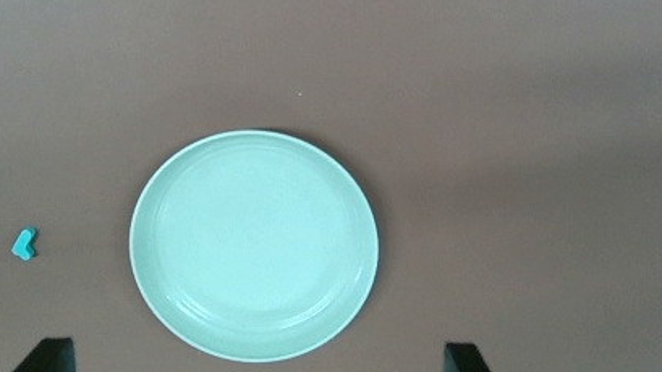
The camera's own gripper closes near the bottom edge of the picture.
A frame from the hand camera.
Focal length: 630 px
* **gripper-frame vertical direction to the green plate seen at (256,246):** down
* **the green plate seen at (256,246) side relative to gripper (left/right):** left
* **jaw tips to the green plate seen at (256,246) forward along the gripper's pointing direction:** 35.2 cm
